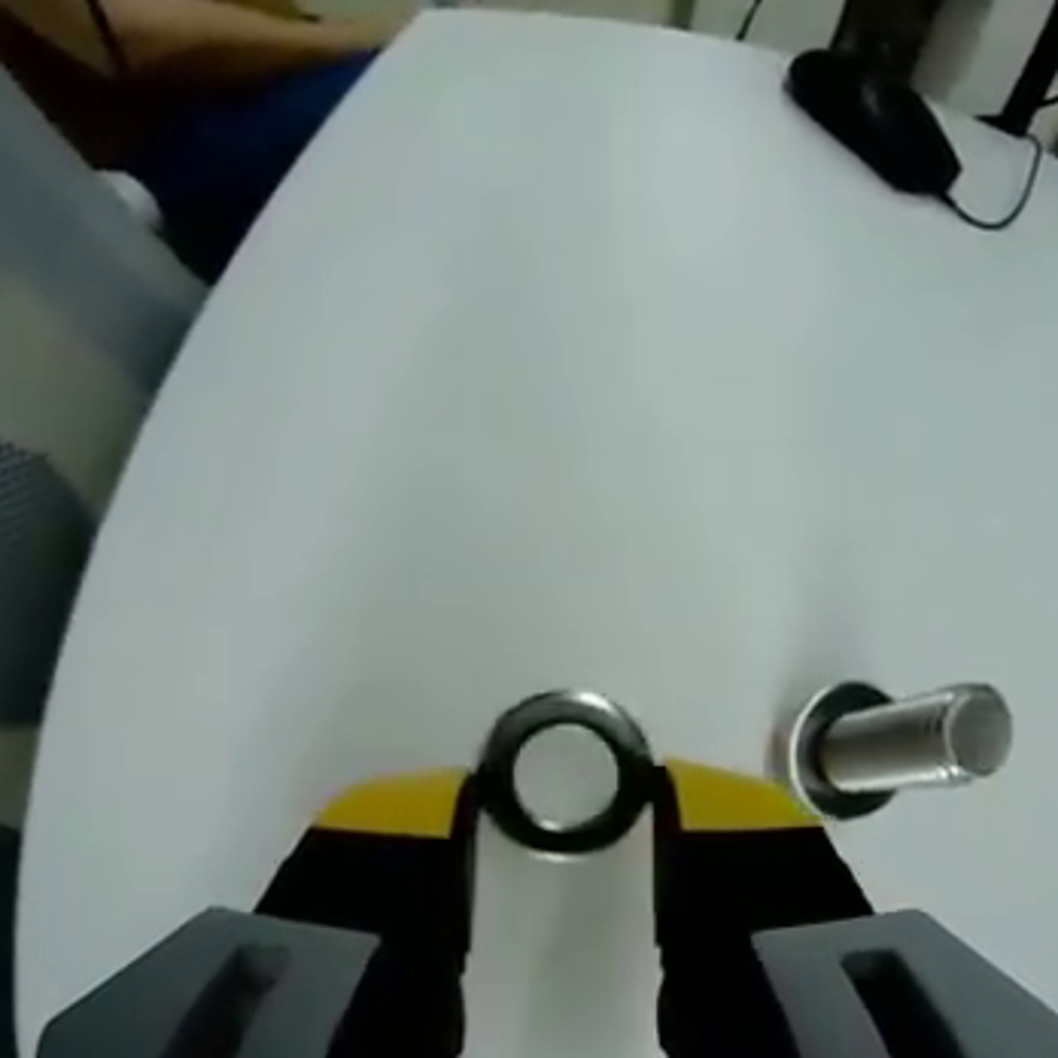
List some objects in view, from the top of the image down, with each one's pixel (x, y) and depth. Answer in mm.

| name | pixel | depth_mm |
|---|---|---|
| black computer mouse | [877, 117] | 248 |
| silver metal cylinder | [846, 749] | 125 |

